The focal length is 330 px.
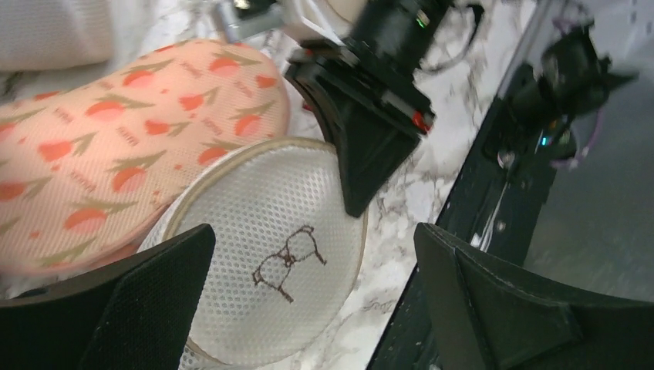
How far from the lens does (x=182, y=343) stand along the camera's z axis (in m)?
0.115

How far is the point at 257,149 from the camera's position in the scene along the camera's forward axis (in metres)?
0.210

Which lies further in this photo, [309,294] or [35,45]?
[35,45]

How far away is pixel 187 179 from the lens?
313 mm

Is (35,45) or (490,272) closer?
(490,272)

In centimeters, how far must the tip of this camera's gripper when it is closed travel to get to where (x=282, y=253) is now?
9.2

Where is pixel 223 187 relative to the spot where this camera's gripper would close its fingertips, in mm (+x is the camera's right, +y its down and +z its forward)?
(-56, -19, 48)

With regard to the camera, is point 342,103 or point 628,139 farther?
point 628,139

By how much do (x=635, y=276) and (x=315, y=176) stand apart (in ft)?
1.651

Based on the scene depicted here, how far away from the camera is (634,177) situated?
1.688 feet

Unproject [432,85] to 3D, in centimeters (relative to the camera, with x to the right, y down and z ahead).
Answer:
(14.5, -14.7, 47.4)

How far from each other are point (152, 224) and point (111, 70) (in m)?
0.197

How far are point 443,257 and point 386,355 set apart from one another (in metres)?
0.279

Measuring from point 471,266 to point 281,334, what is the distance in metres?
0.173

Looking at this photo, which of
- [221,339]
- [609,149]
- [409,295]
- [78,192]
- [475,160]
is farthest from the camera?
[609,149]

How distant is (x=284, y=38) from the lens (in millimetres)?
437

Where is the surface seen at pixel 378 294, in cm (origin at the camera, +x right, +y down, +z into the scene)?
(5.3, 11.6, 36.6)

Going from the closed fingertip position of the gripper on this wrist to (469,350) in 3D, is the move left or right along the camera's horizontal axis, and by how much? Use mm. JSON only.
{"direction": "right", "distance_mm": 47}

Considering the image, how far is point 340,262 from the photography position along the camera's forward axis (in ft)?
0.854

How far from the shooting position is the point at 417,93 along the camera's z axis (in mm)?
222

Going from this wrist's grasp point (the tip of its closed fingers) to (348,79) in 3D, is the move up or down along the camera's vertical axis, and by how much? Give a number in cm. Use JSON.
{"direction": "up", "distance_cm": 8.7}

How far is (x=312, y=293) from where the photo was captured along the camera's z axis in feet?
0.806

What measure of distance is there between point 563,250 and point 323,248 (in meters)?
0.370

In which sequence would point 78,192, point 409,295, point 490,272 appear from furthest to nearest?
1. point 409,295
2. point 78,192
3. point 490,272

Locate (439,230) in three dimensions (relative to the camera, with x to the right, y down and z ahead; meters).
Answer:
(0.043, 0.016, 0.130)

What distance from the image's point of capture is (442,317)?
0.116 meters

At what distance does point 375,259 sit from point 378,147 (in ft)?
0.564
